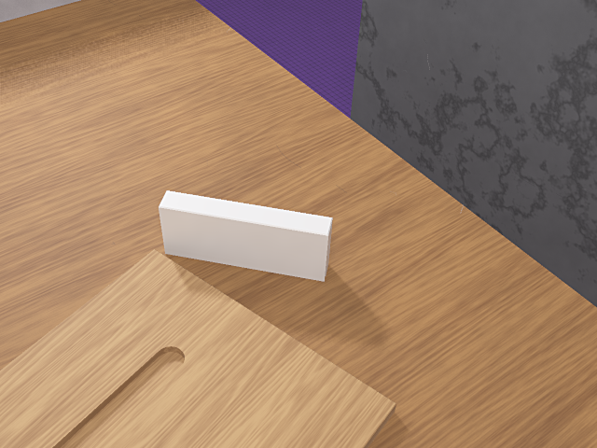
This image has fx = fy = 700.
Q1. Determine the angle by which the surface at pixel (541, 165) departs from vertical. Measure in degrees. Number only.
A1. 0

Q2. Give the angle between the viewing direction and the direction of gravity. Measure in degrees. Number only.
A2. 45

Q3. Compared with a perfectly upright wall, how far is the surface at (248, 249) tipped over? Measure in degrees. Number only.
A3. 0

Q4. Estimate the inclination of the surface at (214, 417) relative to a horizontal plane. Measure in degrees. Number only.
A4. 0

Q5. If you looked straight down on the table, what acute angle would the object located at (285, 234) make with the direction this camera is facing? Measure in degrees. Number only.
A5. 80

